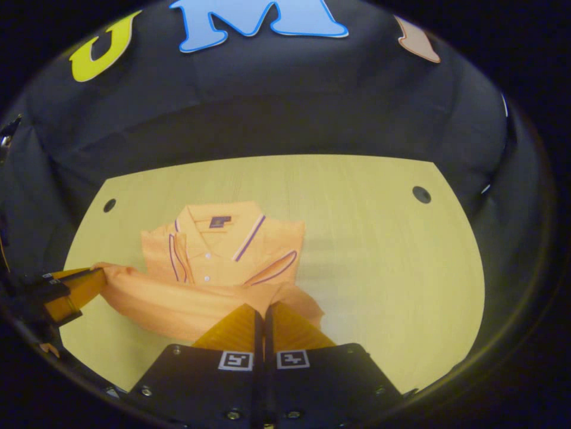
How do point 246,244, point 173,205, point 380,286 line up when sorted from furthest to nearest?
point 173,205 > point 246,244 > point 380,286

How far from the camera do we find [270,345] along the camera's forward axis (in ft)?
0.250

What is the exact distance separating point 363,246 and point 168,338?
0.374m

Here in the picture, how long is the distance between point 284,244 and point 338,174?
239 millimetres

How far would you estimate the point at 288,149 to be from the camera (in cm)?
47.3

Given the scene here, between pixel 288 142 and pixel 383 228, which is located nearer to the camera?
pixel 383 228

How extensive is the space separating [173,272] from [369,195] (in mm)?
430

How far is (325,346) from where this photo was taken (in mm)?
76

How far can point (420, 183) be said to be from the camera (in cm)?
41.1

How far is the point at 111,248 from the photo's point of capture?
0.990ft

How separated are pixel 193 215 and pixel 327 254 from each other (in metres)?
0.275

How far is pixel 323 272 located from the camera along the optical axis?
0.286 meters

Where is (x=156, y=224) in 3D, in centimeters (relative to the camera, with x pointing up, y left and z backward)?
(-2.3, 28.5, -35.1)

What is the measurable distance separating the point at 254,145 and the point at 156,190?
0.981ft

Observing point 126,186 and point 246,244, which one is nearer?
point 246,244

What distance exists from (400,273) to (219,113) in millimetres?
524

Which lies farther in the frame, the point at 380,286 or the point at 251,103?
the point at 251,103

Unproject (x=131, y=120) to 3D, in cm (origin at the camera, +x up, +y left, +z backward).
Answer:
(29.9, 40.0, -32.2)

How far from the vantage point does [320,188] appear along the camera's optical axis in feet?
1.342

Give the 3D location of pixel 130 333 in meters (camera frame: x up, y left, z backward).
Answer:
(-0.244, 0.266, -0.183)

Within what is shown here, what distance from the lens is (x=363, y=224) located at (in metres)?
0.345

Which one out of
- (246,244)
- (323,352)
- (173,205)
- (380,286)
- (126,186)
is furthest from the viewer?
(126,186)

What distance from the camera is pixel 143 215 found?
0.367 metres
